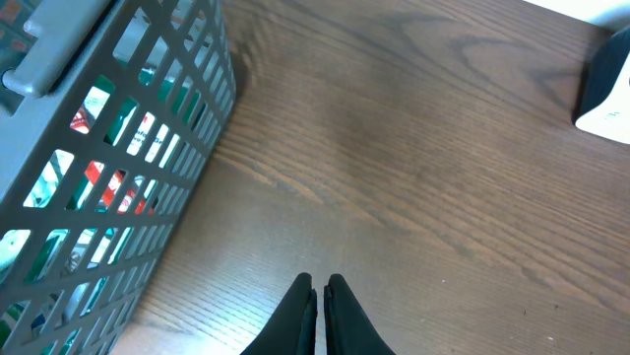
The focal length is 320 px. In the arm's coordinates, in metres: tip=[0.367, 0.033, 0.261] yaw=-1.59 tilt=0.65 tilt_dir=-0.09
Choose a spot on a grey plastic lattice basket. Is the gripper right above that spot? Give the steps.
Grey plastic lattice basket: at (108, 142)
Spot straight below the gripper: (302, 254)
Error right in the image ≈ -0.102 m
Error up in the image ≈ 0.063 m
Image right, in the arm's axes = (cos(yaw), sin(yaw)) = (cos(-1.59), sin(-1.59)) = (-0.019, -1.000)
Image up, in the arm's axes = (-sin(yaw), cos(yaw)) = (1.000, -0.019)
Move = error right × image right + error up × image up = -0.102 × (-0.019, -1.000) + 0.063 × (1.000, -0.019) = (0.065, 0.101) m
Goal = tip + move = (0.367, 0.033) + (0.065, 0.101) = (0.432, 0.134) m
Distance to move = √(0.065² + 0.101²) = 0.120 m
Lined up (within 0.02 m)? 0.120 ≥ 0.02, so no
